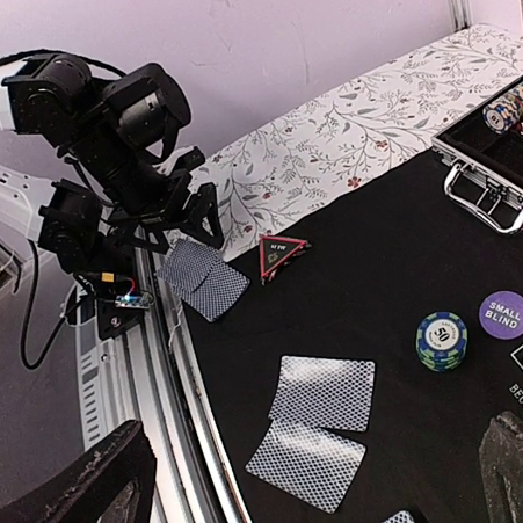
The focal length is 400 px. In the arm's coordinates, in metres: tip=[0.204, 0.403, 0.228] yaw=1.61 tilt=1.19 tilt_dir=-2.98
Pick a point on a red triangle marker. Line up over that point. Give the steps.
Red triangle marker: pixel (276, 249)
Going straight down, the gripper lands at: (406, 496)
Gap right in the picture ≈ -0.105 m
Gap up in the picture ≈ 0.258 m
Picture right, in the arm's axes = (cos(yaw), sin(yaw)) = (cos(1.61), sin(1.61)) = (-0.039, 0.999)
Picture up, in the arm's axes = (-sin(yaw), cos(yaw)) = (-0.999, -0.039)
Move = gap right * picture right + gap up * picture up = -0.105 * (-0.039, 0.999) + 0.258 * (-0.999, -0.039) = (-0.254, -0.115) m
Goal = tip + move = (0.204, 0.403) + (-0.254, -0.115) = (-0.050, 0.288) m
Length of the move = sqrt((-0.254)^2 + (-0.115)^2) = 0.279 m
Lined up to begin with (within 0.02 m)? 0.279 >= 0.02, so no
